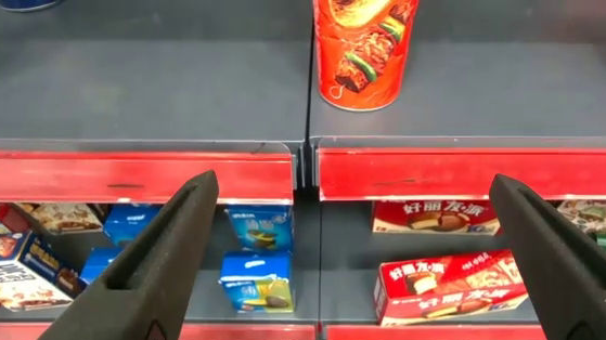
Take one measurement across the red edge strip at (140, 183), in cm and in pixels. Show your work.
True size: about 3.8 cm
Edge pixels: (140, 151), (140, 202)
Size in the image = 202 - 151 = 51 px
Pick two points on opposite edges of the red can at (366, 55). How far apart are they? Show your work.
True size: about 6.0 cm
Edge pixels: (318, 55), (407, 55)
Size in the image = 407 - 318 = 89 px
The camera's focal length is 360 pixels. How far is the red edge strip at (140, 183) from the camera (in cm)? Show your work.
Distance = focal length * true size / size in the image = 360 * 3.8 / 51 = 26.8 cm
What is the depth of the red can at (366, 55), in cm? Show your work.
Distance = focal length * true size / size in the image = 360 * 6.0 / 89 = 24.3 cm
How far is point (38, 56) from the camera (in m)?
0.317
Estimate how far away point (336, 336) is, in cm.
52.6
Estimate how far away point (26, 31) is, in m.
0.342
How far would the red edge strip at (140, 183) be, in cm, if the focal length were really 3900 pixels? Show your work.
Distance = focal length * true size / size in the image = 3900 * 3.8 / 51 = 290.6 cm
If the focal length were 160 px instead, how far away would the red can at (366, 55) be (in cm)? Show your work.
Distance = focal length * true size / size in the image = 160 * 6.0 / 89 = 10.8 cm
